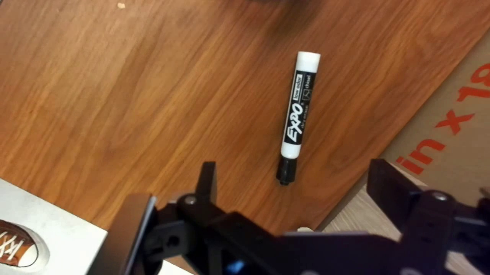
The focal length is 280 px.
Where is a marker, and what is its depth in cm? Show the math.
Location: (308, 58)
Endpoints: (283, 184), (309, 52)
Size in pixels = sqrt((309 - 283)**2 + (184 - 52)**2) = 135 px
True size ~ 11.8 cm
Depth = focal length * true size / size in pixels = 280 * 11.8 / 135 = 24.5 cm
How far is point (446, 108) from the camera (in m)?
0.24
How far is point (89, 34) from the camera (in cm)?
22.1
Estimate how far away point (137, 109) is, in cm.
24.1
